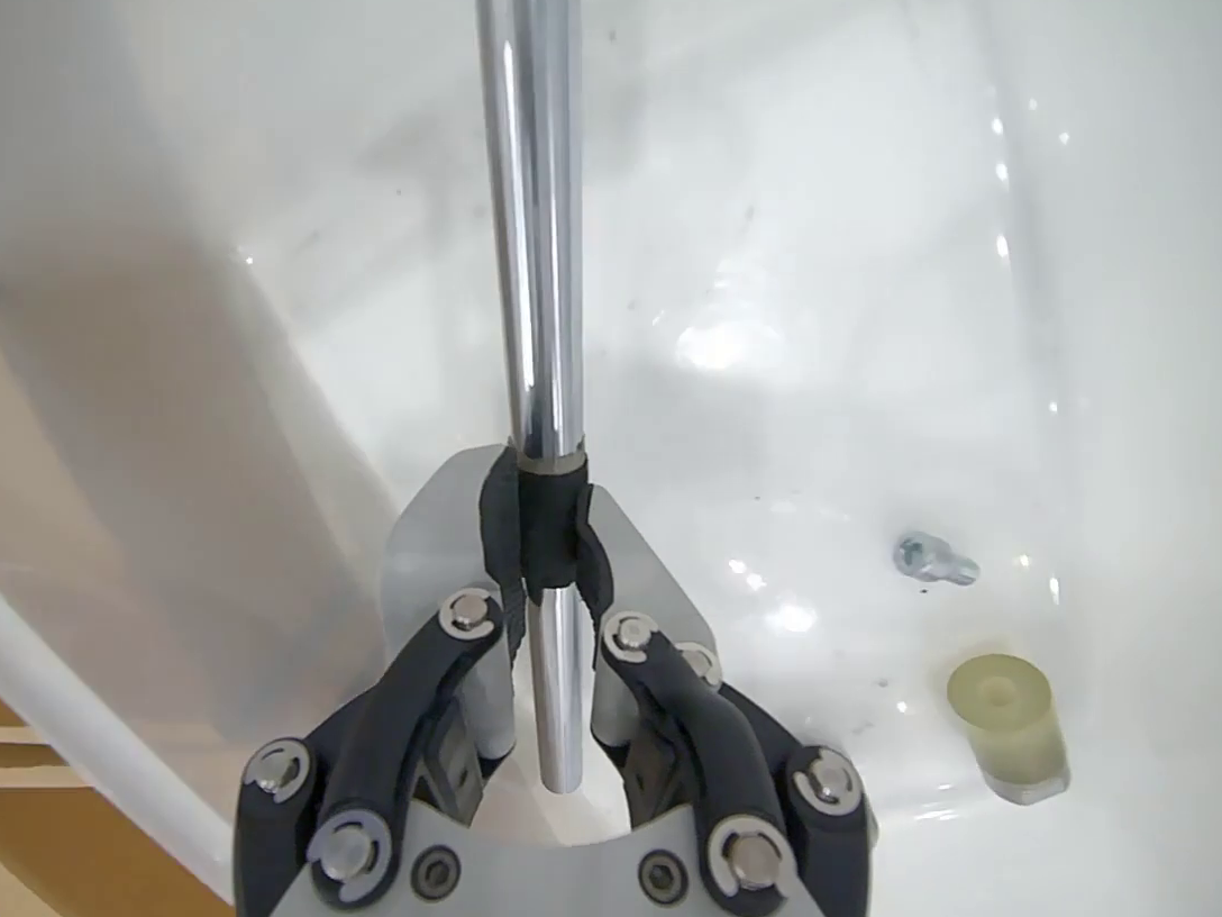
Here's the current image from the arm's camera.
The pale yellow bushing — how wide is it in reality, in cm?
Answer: Around 2.6 cm.
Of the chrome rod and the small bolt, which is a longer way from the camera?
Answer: The small bolt.
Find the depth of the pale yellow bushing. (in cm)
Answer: Around 15.1 cm.
